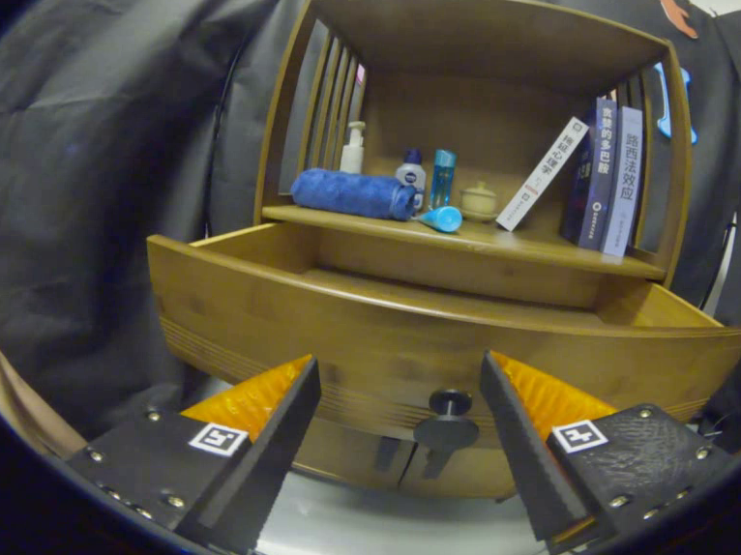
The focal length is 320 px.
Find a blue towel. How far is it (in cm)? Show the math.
Location: (365, 195)
Edges: (292, 186), (413, 200)
Apparent size = √((413 - 292)² + (200 - 186)²) = 122 px
Real size ≈ 17.1 cm
Depth = focal length × real size / apparent size = 320 × 17.1 / 122 = 44.9 cm
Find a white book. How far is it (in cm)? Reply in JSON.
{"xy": [627, 173], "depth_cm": 36.1}
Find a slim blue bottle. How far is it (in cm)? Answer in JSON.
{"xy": [447, 159], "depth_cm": 57.6}
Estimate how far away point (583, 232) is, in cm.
42.0
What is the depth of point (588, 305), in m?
0.462
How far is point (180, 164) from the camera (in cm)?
60.3
